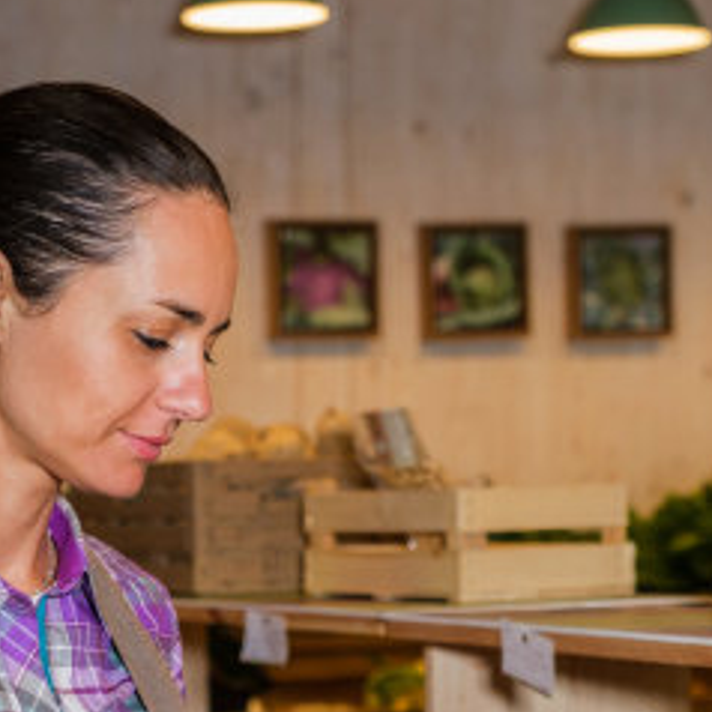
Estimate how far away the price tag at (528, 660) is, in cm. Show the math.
Edge pixels: (504, 625), (551, 695)
True size: about 10.8 cm
Size in the image = sqrt((551 - 504)^2 + (695 - 625)^2) = 84 px
Focal length: about 2160 px
Distance = focal length * true size / size in the image = 2160 * 10.8 / 84 = 277.7 cm
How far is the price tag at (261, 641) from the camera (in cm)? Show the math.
Edge pixels: (264, 610), (264, 666)
True size: about 8.9 cm
Size in the image = 666 - 610 = 56 px
Distance = focal length * true size / size in the image = 2160 * 8.9 / 56 = 343.3 cm
